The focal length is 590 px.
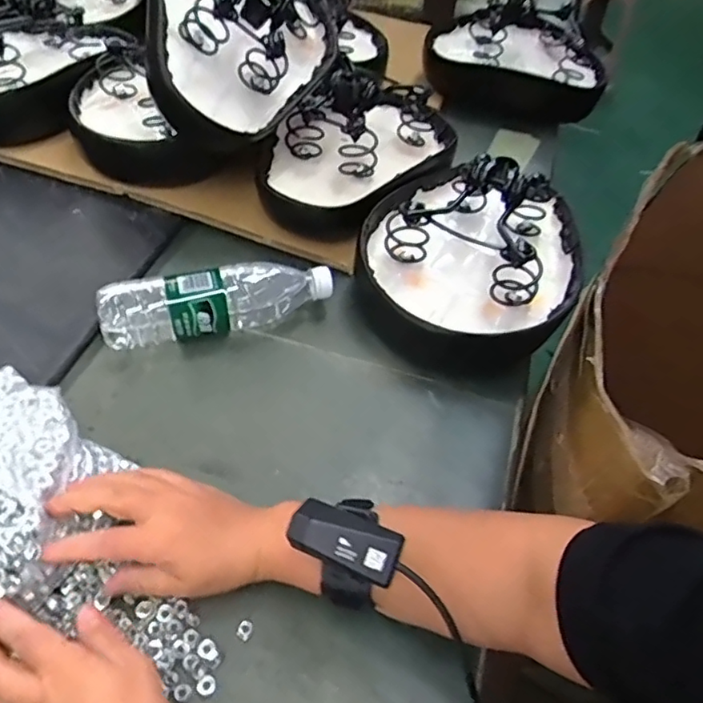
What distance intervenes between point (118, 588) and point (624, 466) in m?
0.393

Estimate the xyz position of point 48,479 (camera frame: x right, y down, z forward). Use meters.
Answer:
(-0.221, 0.093, 0.423)

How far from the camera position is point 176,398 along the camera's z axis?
0.548 m

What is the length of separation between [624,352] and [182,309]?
93.8cm

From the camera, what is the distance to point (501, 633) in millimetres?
373

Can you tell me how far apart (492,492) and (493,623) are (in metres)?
0.157

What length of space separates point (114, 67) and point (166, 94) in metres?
0.195

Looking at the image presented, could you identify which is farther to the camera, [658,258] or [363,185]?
[658,258]

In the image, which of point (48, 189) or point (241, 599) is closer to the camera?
point (241, 599)

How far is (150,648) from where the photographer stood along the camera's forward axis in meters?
0.403

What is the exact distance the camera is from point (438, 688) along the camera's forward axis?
416mm

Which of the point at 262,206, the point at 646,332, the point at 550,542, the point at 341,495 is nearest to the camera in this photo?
the point at 550,542

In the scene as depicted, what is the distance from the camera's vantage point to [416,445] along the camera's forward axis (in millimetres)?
540

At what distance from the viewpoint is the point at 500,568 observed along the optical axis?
0.369 m

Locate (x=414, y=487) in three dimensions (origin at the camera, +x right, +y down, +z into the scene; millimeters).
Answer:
(53, 116, 507)

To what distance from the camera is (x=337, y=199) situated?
653 millimetres

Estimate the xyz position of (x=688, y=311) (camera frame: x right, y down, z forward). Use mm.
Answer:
(606, -72, 1084)

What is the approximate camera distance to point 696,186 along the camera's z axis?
0.843 metres

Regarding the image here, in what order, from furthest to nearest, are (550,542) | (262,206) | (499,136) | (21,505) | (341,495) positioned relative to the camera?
(499,136) → (262,206) → (341,495) → (21,505) → (550,542)

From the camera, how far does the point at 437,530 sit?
384mm

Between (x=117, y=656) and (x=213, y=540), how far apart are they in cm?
8.9

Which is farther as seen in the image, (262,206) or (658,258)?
(658,258)

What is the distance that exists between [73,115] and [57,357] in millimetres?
307
